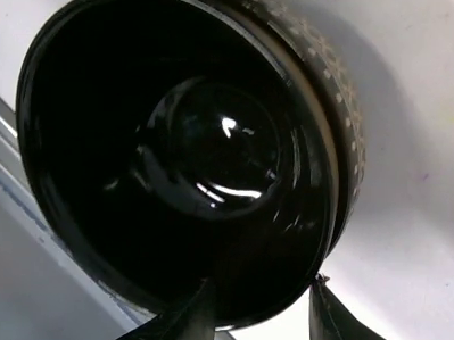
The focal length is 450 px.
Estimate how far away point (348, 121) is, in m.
0.127
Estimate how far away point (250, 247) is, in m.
0.183
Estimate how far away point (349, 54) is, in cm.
17.4
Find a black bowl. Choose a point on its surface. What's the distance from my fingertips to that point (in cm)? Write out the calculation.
Where the fingertips would meet: pixel (260, 292), depth ~ 14.9 cm
Black bowl: pixel (190, 119), depth ~ 18.2 cm
Ahead = object depth - fingertip depth = 18.2 - 14.9 = 3.3 cm
Right of the fingertips ~ -3.0 cm
Down from the fingertips ~ -6.6 cm
Distance = sqrt(ahead**2 + right**2 + down**2) = sqrt(3.3**2 + (-3.0)**2 + (-6.6)**2) = 8.0 cm
